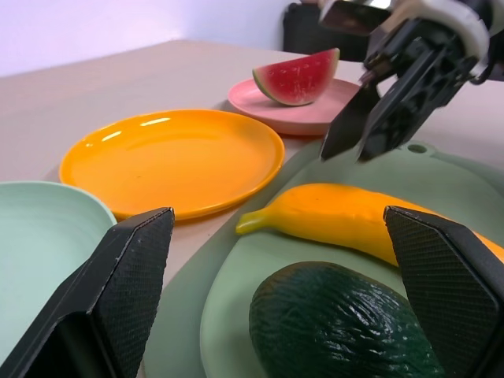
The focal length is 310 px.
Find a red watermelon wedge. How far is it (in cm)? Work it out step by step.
Pixel: (294, 83)
Edges: (261, 91), (334, 73)
Span in pixels = √((334 - 261)² + (91 - 73)²) = 75 px
Real span ≈ 10.0 cm
Distance = focal length · real span / span in pixels = 310 · 10.0 / 75 = 41.3 cm
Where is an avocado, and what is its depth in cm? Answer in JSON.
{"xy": [324, 320], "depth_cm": 10.3}
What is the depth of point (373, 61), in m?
0.215
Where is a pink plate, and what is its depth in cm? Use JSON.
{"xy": [249, 96], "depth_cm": 43.9}
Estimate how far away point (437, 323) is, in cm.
7.5
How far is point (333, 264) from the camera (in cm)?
12.7
